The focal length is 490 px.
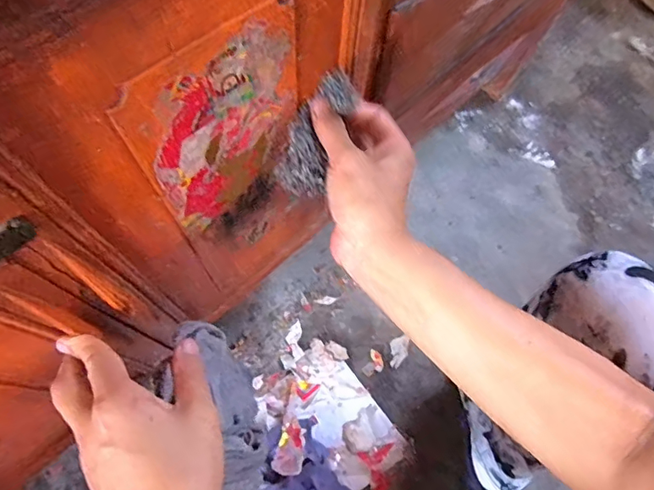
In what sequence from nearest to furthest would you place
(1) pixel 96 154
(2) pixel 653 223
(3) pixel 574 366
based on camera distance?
(1) pixel 96 154 → (3) pixel 574 366 → (2) pixel 653 223

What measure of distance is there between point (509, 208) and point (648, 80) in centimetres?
45.3

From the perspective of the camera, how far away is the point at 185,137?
30.8cm

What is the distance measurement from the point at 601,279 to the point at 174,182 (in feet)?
1.146

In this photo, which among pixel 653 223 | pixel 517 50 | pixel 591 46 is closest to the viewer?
pixel 517 50

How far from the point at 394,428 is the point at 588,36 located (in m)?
0.916

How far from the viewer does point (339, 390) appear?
2.613 ft

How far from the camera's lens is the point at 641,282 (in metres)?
0.396

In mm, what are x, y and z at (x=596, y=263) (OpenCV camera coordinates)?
(236, 16, 424)

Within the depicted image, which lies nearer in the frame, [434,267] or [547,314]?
[434,267]

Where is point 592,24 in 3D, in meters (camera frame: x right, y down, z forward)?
(0.585, -0.486, 1.047)

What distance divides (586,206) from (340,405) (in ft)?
1.916

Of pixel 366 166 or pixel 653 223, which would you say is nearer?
pixel 366 166

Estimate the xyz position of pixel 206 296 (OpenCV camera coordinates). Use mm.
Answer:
(-133, 57, 555)

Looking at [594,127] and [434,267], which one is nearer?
[434,267]

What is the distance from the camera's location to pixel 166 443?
28.7 centimetres

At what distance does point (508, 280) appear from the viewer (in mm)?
881

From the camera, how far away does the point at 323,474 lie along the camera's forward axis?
0.738 metres

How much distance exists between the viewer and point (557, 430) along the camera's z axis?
0.336 metres

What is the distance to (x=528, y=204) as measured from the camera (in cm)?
91.4

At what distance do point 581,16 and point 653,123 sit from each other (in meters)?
0.279

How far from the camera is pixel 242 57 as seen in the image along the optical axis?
0.287 m

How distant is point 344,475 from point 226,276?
1.300 ft
